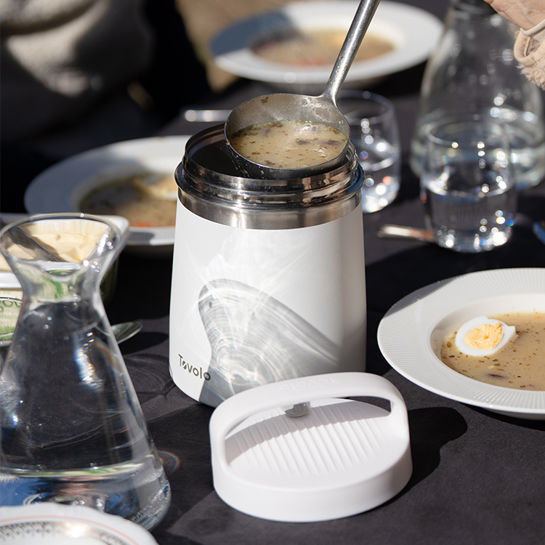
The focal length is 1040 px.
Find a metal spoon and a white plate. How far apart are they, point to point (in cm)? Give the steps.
Metal spoon: pixel (404, 232), depth ≈ 87.0 cm
White plate: pixel (103, 169), depth ≈ 97.8 cm
Gap across the image ≈ 27.5 cm
Depth gap = 97.8 − 87.0 = 10.8 cm
Total distance = √(gap across the image² + depth gap²) = √(27.5² + 10.8²) = 29.5 cm
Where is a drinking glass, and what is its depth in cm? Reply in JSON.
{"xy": [468, 184], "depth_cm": 86.5}
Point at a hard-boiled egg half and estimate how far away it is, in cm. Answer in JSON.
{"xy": [484, 336], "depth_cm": 68.9}
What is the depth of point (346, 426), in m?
0.622
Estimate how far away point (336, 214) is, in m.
0.634
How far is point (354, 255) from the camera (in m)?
0.655
